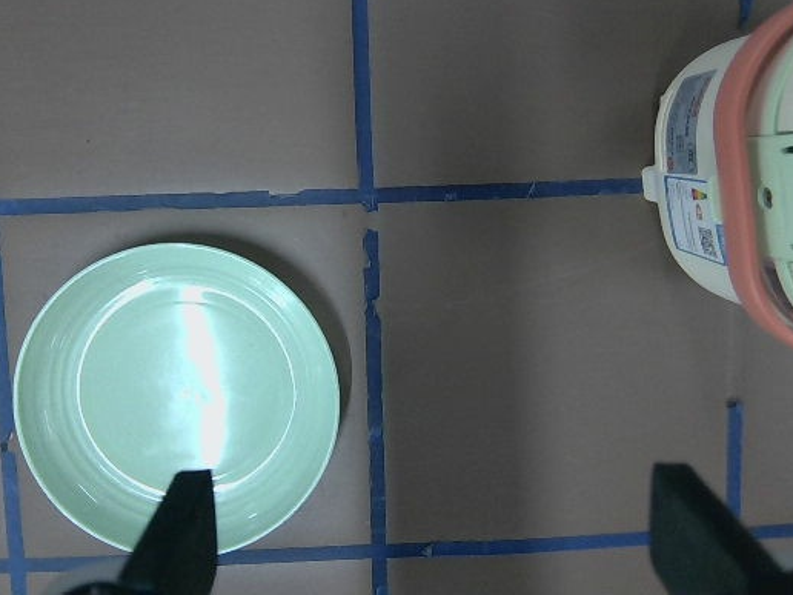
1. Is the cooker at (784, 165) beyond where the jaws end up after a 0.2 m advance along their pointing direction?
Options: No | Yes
No
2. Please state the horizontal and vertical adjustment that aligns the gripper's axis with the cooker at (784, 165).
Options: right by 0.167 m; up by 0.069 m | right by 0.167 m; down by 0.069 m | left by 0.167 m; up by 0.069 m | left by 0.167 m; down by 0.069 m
right by 0.167 m; up by 0.069 m
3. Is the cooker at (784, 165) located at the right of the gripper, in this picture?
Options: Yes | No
Yes
